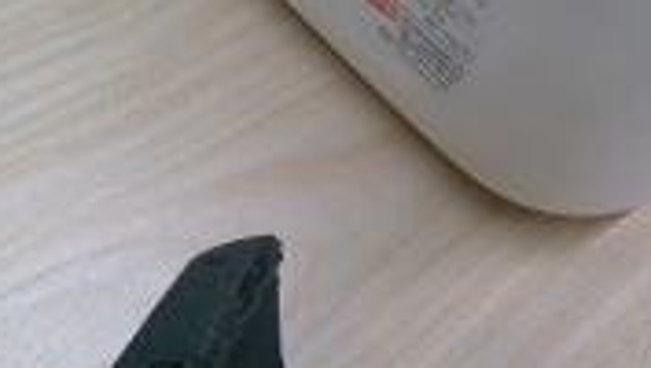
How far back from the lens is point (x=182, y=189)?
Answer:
6 in
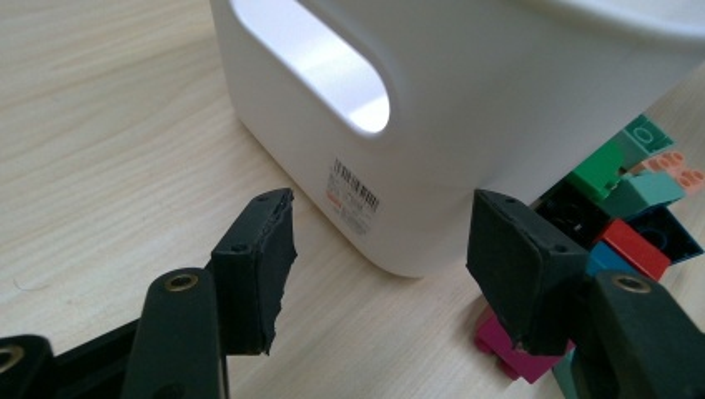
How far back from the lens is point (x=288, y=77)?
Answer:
5 in
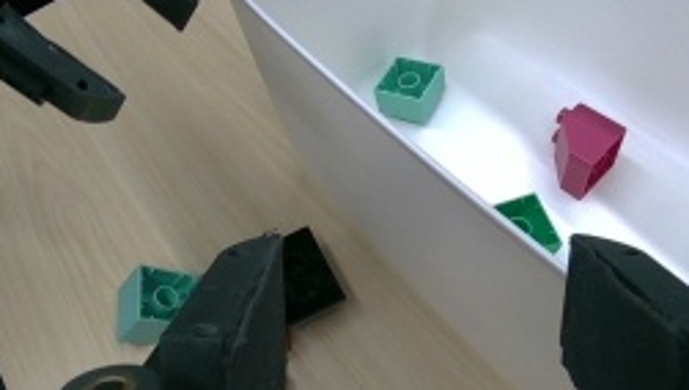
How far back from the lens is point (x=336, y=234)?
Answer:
13 in
